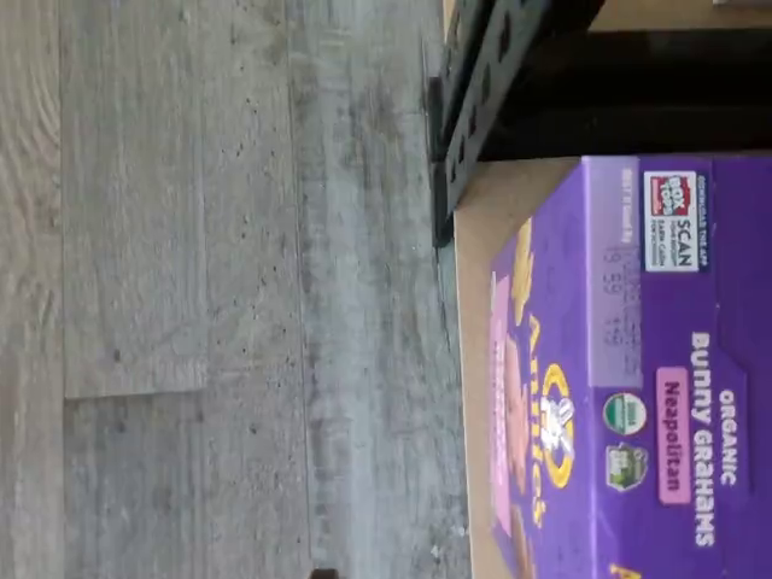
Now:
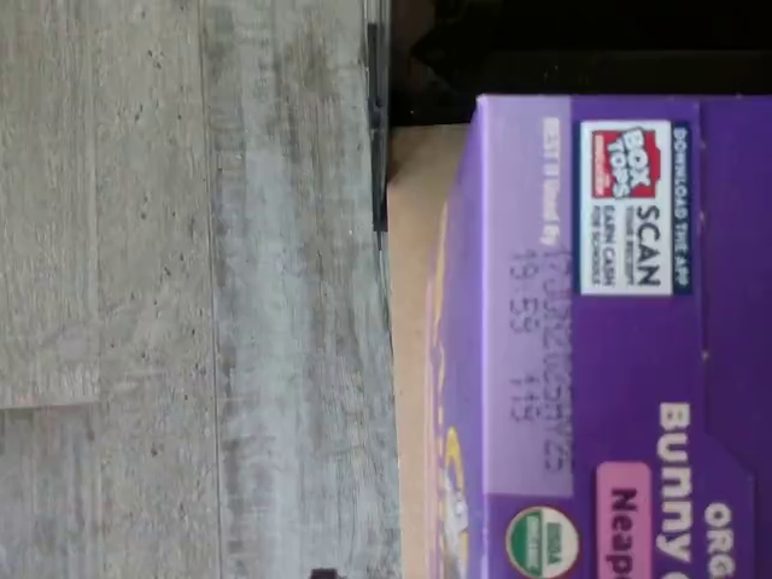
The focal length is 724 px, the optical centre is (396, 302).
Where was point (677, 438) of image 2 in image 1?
[702, 353]
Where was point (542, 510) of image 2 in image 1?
[624, 395]
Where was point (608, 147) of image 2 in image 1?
[660, 186]
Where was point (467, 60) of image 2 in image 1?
[527, 114]
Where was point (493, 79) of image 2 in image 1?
[546, 127]
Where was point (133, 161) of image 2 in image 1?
[234, 189]
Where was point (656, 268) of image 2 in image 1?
[689, 256]
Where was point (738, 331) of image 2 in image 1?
[737, 292]
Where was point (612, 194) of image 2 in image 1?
[662, 213]
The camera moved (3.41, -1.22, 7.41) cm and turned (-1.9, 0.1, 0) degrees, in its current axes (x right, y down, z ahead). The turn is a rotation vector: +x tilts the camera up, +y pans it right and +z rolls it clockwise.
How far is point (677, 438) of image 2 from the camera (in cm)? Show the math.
Same point in image 1: (702, 353)
Lens distortion: small
Corrected for the turn = (702, 353) rotated by (1.9, -0.1, 0) degrees = (700, 329)
Shift in y = 329 - 438 = -109 px
Pixels from centre = 329 - 302 = 27 px
Depth = (focal length · move down - pixels from centre · move ahead) / shift = (724 · (-1.22) - 27 · 7.41) / (-109) = (-883.28 - 200.07) / (-109) = -1083.35 / (-109) = 9.9 cm
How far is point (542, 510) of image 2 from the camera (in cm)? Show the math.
Same point in image 1: (624, 395)
Lens distortion: small
Corrected for the turn = (624, 395) rotated by (1.9, -0.1, 0) degrees = (622, 371)
Shift in y = 371 - 510 = -139 px
Pixels from centre = 371 - 302 = 69 px
Depth = (focal length · move down - pixels from centre · move ahead) / shift = (724 · (-1.22) - 69 · 7.41) / (-139) = (-883.28 - 511.29) / (-139) = -1394.57 / (-139) = 10.0 cm
